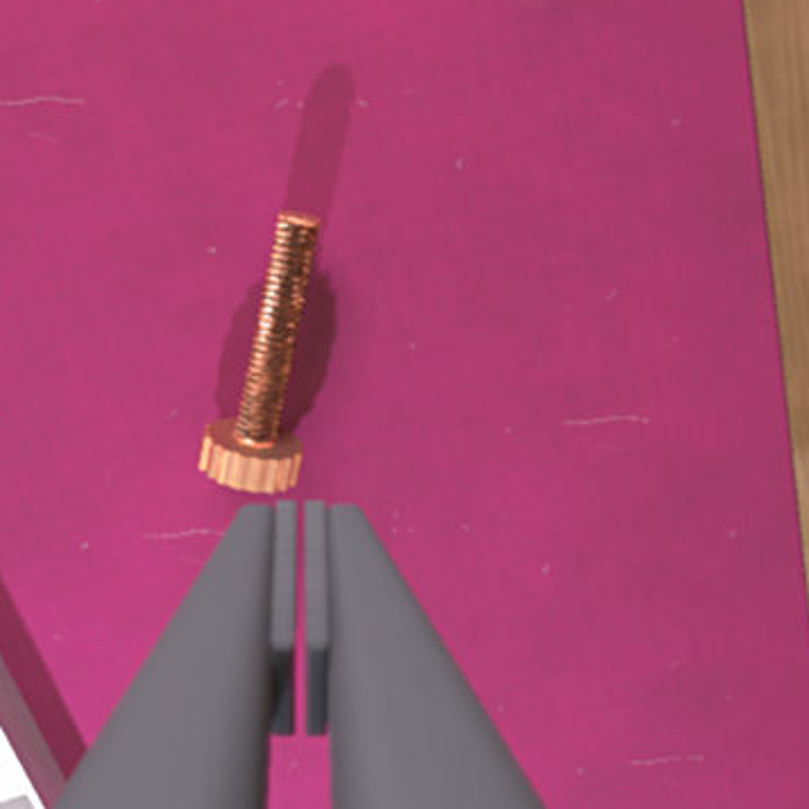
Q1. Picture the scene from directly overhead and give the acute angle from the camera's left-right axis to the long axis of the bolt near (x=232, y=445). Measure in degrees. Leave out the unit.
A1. 76

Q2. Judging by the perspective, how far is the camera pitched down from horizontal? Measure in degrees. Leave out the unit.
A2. 67

